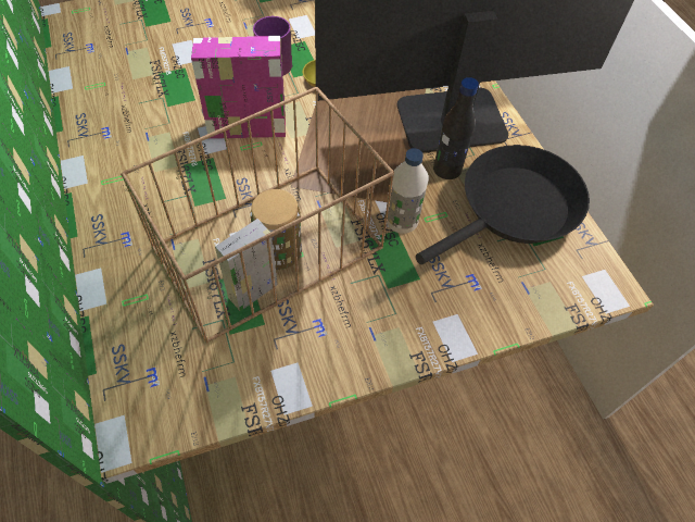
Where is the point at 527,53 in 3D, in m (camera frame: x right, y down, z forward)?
(0.360, -0.416, 1.254)

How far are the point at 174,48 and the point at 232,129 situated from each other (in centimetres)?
35.0

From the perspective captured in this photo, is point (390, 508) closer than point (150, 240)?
No

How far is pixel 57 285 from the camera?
38.95 inches

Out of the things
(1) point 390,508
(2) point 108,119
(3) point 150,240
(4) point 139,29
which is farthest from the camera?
(1) point 390,508

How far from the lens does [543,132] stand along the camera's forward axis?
6.067 ft

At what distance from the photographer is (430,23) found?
3.759ft

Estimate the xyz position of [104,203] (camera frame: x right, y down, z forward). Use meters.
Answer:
(-0.499, -0.117, 1.228)

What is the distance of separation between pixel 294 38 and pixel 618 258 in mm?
907

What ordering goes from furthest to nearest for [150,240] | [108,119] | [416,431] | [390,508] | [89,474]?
[416,431]
[390,508]
[108,119]
[150,240]
[89,474]

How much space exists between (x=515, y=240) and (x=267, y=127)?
0.566 metres

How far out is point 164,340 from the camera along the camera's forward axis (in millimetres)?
1071

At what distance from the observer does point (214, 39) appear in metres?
1.178

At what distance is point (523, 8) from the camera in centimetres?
115.8

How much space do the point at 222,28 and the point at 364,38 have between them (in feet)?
1.810

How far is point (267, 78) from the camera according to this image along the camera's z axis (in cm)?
120.2

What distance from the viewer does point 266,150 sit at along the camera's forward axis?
1.320 metres

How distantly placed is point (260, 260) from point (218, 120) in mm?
413

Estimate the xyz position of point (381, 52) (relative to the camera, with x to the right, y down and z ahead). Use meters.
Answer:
(0.065, -0.400, 1.181)

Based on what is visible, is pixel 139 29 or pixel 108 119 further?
pixel 139 29

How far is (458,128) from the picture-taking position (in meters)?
1.171

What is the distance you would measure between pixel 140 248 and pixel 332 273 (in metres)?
0.381

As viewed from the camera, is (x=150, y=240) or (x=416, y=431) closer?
(x=150, y=240)
